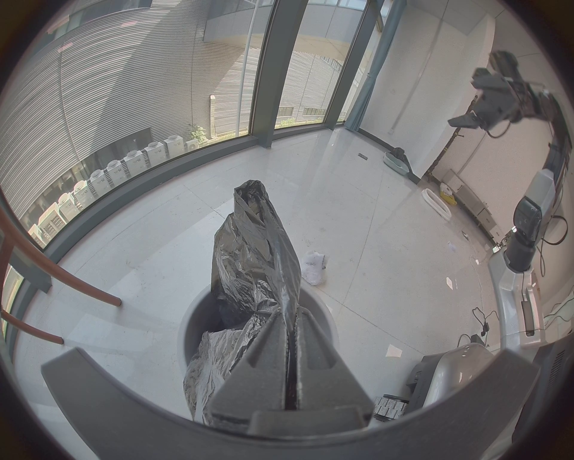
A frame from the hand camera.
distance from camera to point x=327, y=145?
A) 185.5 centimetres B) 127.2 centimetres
B
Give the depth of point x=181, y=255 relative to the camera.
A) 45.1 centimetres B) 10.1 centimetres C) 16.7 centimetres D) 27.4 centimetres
A
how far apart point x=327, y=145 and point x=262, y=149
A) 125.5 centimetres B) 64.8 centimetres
B
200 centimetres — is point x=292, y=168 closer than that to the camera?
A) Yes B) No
A
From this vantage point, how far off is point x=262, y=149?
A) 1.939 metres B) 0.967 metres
B
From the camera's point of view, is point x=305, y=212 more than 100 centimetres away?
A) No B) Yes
A
